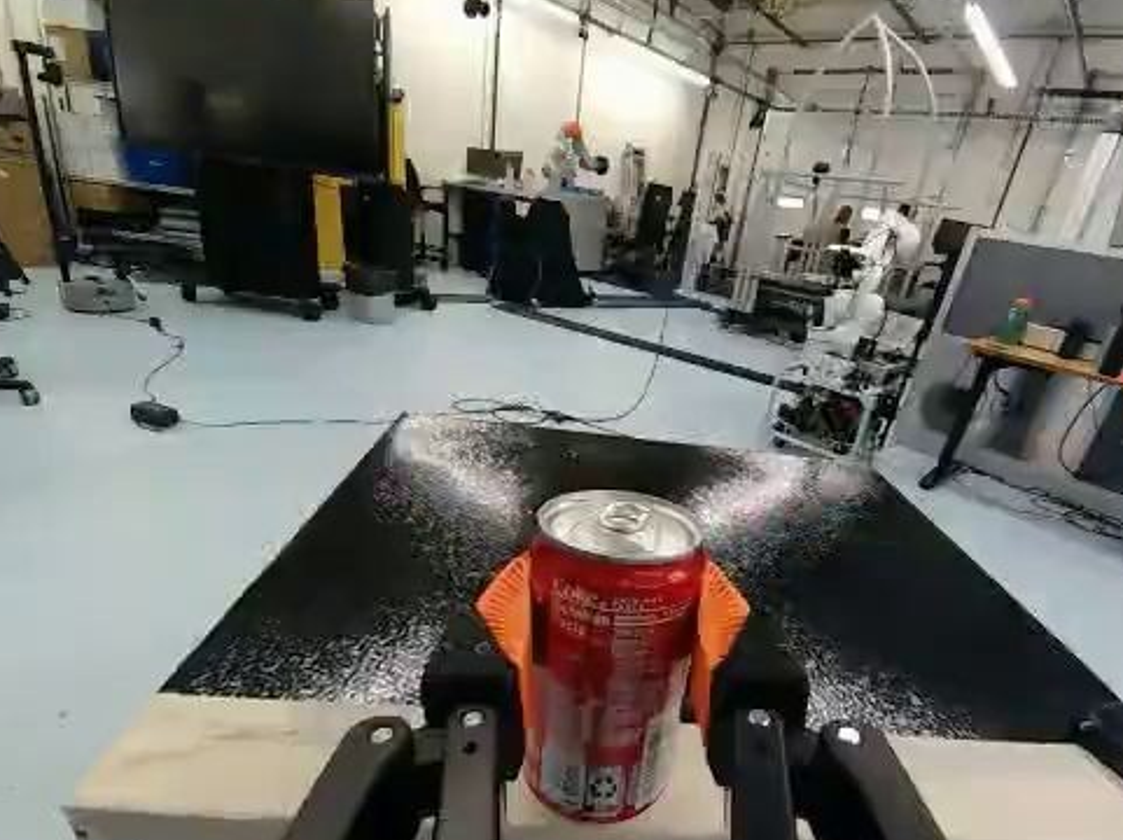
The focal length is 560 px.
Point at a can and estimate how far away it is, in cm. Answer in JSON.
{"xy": [619, 663], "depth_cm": 17.1}
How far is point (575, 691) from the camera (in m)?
0.176
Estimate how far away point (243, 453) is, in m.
2.015
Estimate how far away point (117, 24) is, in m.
2.896
